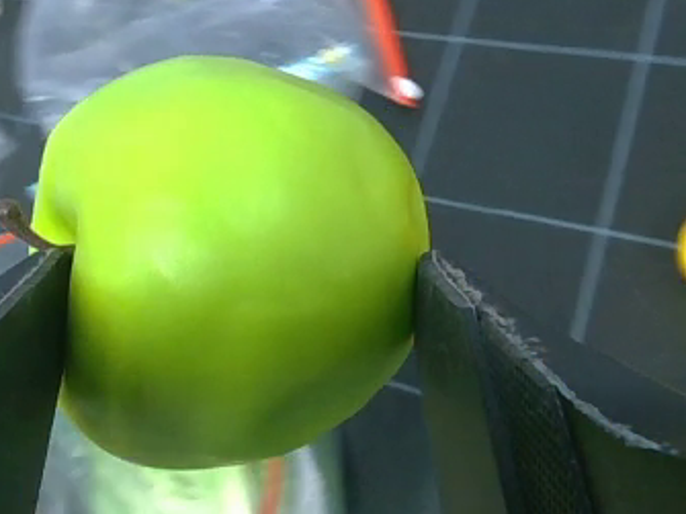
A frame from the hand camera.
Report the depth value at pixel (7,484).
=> roughly 0.109 metres
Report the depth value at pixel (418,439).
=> roughly 0.434 metres
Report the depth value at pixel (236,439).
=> roughly 0.137 metres
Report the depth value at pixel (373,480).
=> roughly 0.434 metres
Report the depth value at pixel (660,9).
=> roughly 0.470 metres
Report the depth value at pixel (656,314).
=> roughly 0.420 metres
